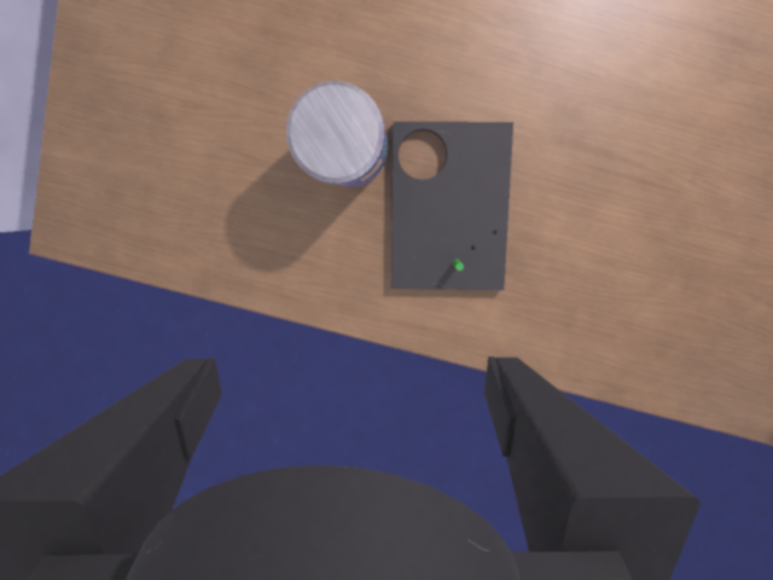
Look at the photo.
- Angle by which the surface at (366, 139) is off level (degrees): 0 deg
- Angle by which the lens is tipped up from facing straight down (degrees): 11 deg
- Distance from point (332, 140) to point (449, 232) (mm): 157 mm
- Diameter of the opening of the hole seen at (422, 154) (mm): 46 mm
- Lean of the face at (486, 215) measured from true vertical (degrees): 90 deg
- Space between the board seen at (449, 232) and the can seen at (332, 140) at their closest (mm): 4 mm
